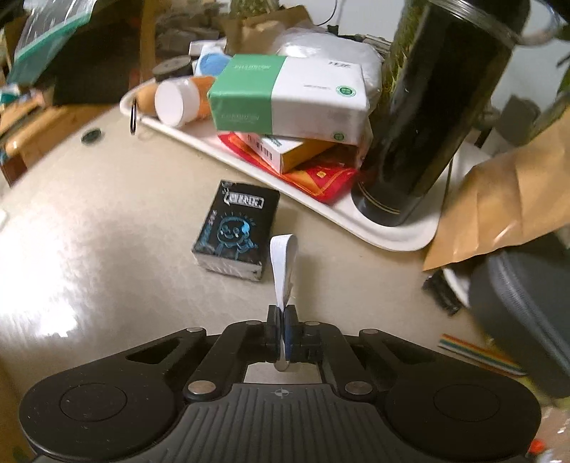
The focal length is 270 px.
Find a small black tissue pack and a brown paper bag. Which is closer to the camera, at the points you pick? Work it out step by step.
Small black tissue pack: pixel (237, 233), depth ≈ 18.7 cm
Brown paper bag: pixel (506, 199), depth ≈ 15.9 cm
Depths: 15.9 < 18.7
Closer: brown paper bag
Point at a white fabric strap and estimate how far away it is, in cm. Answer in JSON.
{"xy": [283, 265], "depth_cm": 14.3}
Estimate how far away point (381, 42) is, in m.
0.528
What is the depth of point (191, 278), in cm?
19.7
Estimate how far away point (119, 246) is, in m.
0.202
